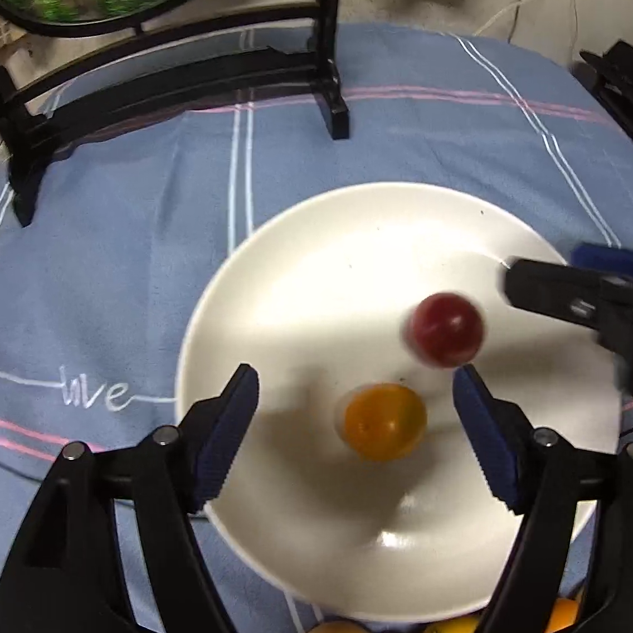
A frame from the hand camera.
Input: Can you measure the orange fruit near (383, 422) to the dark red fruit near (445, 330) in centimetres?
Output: 5.5 cm
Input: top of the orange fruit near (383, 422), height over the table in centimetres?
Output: 3.7 cm
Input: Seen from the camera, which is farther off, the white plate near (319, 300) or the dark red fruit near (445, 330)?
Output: the white plate
